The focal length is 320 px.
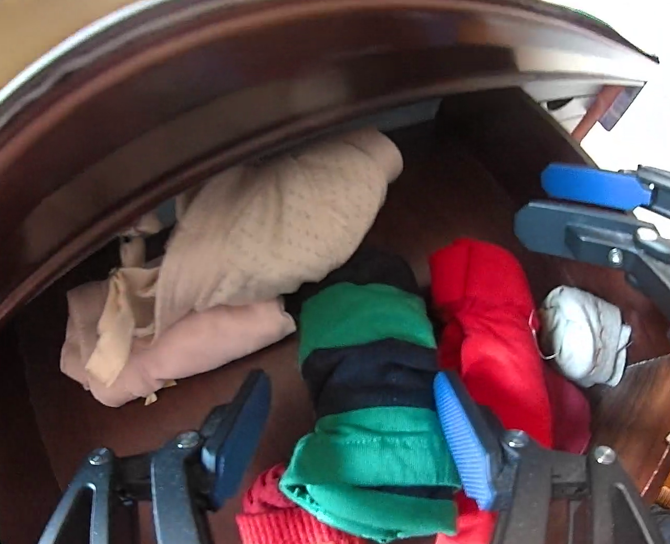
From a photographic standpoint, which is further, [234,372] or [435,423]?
[234,372]

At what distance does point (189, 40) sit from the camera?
0.050 metres

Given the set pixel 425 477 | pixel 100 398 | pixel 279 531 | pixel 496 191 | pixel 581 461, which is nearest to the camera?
pixel 581 461

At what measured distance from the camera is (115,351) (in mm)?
123

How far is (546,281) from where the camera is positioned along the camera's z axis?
0.217 m

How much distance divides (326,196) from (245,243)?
4.6 cm

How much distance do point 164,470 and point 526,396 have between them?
150 millimetres

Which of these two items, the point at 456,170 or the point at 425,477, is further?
the point at 456,170

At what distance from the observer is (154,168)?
0.083 m

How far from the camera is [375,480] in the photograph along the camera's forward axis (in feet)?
0.314

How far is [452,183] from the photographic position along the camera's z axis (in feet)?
0.815

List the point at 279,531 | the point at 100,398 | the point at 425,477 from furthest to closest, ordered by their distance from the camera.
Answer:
1. the point at 100,398
2. the point at 279,531
3. the point at 425,477

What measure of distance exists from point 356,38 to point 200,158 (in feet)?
0.196

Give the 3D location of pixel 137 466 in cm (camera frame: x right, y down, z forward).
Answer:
(-5.7, 5.4, 6.6)

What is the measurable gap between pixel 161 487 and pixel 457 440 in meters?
0.089

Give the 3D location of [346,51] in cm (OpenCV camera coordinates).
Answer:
(0.3, -6.4, 7.6)

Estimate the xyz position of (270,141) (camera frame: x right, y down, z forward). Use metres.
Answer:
(-0.022, -0.045, 0.103)

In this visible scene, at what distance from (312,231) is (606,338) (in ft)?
0.692

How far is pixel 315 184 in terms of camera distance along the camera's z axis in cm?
15.7

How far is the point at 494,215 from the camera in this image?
23.7 cm

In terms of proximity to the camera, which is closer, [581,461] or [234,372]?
[581,461]

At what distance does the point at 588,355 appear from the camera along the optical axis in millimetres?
154

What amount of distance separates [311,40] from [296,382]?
0.582 feet
